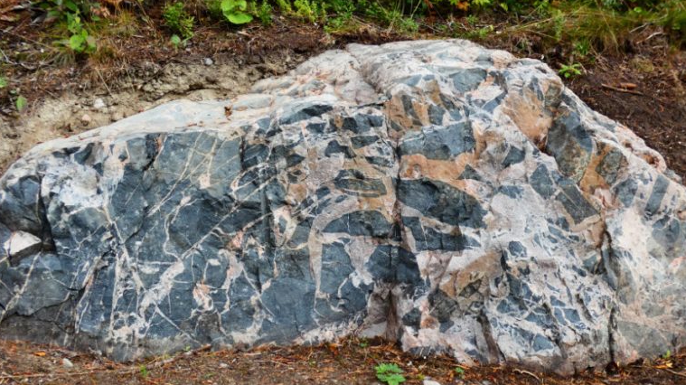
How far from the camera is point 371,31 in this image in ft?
19.0

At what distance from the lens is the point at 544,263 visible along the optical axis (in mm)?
4424

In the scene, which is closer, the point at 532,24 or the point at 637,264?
the point at 637,264

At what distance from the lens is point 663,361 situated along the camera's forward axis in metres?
4.40

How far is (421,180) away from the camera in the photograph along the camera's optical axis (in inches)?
179

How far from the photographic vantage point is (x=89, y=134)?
15.5ft

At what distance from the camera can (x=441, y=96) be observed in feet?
15.5

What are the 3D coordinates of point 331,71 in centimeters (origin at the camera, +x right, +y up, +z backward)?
(-9, 89, -525)

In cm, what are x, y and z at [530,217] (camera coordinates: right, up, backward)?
(120, -16, -453)

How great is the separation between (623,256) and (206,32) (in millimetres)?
3492

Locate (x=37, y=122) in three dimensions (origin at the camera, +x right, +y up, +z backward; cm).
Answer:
(-217, 50, -506)

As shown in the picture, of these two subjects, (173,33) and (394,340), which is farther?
(173,33)

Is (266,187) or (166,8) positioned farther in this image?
(166,8)

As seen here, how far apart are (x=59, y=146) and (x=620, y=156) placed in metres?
3.66

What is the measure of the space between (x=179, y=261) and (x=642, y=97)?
396 centimetres

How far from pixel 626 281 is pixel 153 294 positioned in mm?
2965

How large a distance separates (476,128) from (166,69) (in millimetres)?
2363

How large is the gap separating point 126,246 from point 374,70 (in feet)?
6.86

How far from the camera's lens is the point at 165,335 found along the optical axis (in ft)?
13.8

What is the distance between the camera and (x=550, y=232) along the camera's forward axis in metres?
4.51

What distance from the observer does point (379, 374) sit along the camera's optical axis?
13.2ft
